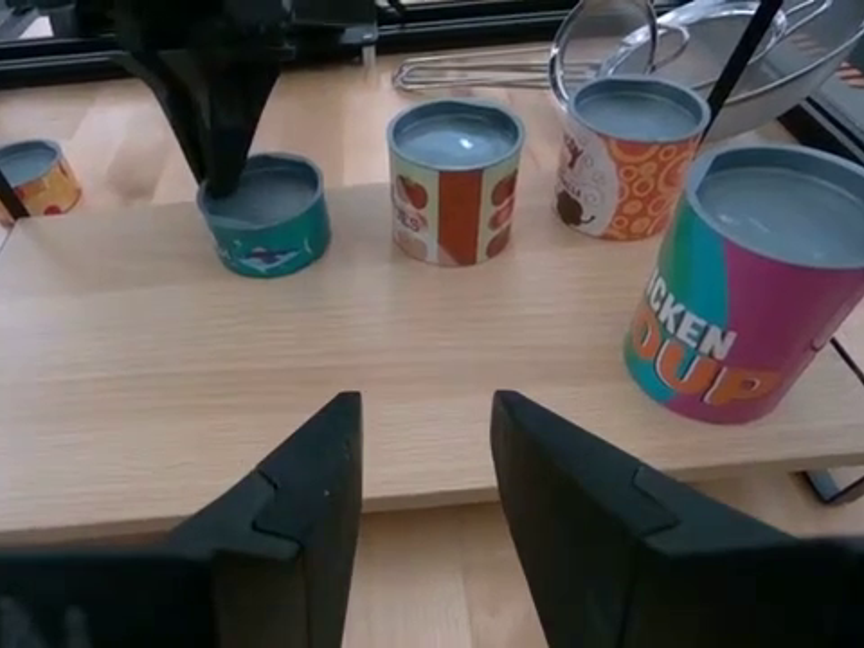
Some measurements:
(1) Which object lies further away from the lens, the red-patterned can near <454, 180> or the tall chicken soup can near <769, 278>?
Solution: The red-patterned can.
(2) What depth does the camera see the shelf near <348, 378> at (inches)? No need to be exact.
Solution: 10 inches.
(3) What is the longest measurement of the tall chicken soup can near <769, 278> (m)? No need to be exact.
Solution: 0.10 meters.
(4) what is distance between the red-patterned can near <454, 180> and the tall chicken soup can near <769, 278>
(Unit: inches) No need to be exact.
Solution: 5 inches.
